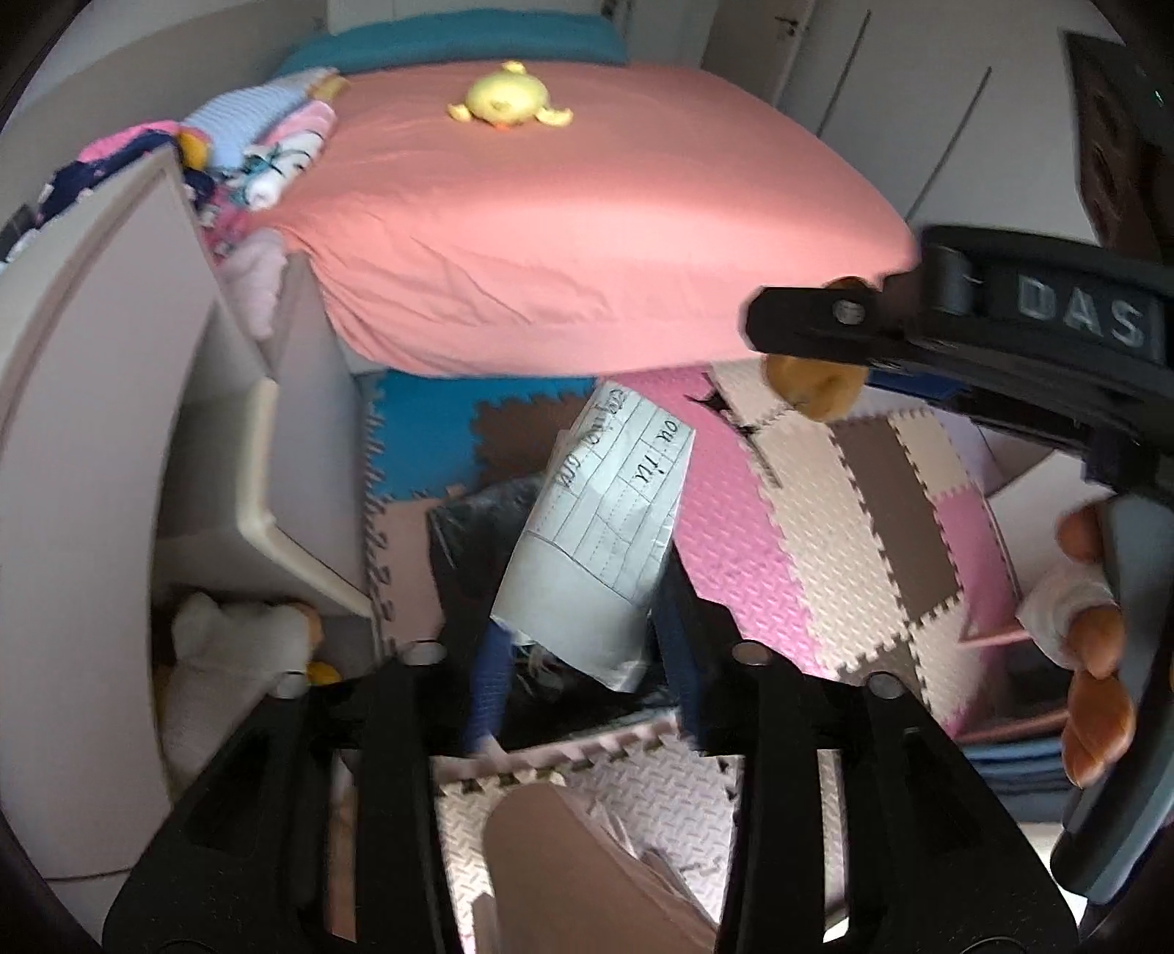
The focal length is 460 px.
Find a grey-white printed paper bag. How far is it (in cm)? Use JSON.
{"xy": [599, 535], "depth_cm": 10.3}
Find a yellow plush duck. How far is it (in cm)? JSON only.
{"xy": [507, 98], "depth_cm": 67.9}
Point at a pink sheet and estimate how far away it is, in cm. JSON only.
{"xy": [588, 220], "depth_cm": 64.9}
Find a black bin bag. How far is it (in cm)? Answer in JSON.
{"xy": [478, 530], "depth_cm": 63.2}
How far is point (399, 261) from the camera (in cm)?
61.2
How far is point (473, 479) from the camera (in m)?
0.853
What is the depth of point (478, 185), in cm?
60.3
